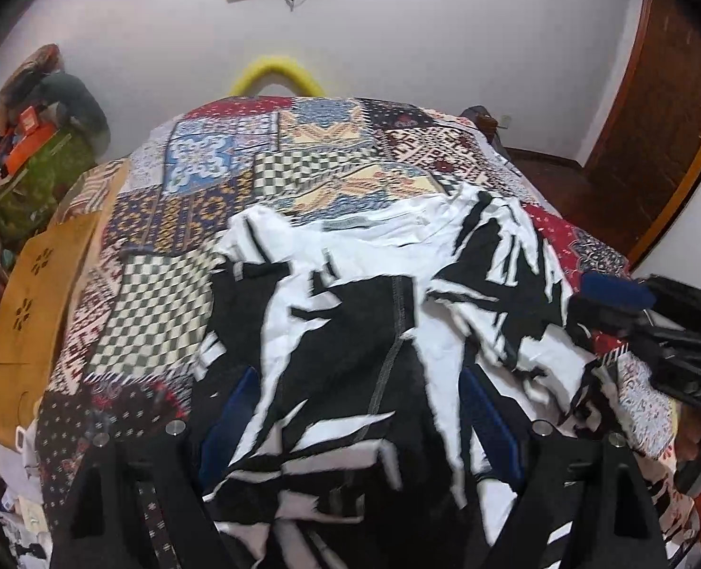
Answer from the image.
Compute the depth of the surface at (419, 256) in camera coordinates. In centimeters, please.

24.4

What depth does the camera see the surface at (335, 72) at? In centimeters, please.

105.3

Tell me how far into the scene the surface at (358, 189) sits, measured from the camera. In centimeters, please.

34.4

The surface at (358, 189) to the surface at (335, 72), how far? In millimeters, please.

1102

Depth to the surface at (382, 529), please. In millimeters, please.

122

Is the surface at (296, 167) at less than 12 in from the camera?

No

